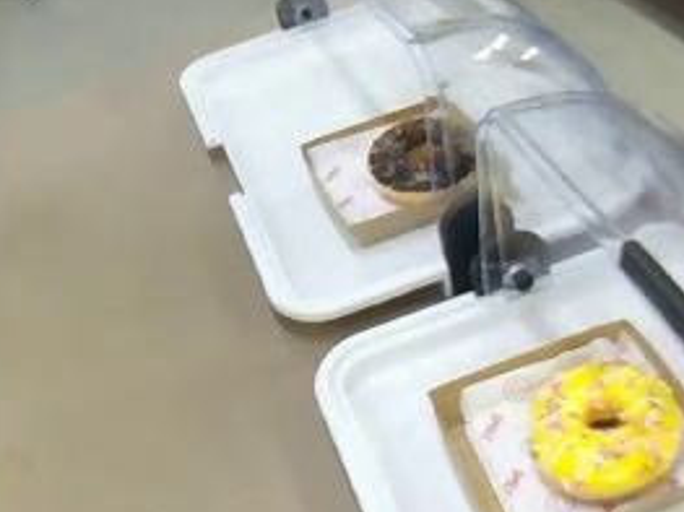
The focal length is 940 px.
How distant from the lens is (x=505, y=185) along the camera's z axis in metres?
0.609

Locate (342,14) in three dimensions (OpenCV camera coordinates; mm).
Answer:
(6, -269, 1031)

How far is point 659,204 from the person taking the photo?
50.2 cm

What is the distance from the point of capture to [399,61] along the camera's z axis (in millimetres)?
951

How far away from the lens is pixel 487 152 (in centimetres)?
56.2

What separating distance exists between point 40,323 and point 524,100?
45.7 centimetres

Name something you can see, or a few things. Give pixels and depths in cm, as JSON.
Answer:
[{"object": "yellow donut", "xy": [604, 427], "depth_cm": 54.0}]

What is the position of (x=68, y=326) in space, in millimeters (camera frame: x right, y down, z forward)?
(-224, 57, 753)

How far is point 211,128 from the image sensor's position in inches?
35.16

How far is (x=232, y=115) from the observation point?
940mm

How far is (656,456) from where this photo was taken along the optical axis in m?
0.513

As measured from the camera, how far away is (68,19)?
11.806ft

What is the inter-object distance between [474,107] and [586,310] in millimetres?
161

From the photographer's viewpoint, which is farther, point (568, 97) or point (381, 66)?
point (381, 66)

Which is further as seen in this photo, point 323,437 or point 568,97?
point 323,437

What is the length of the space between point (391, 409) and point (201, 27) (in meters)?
2.826

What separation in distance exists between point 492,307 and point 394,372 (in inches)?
3.21

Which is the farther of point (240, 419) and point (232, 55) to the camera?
point (232, 55)
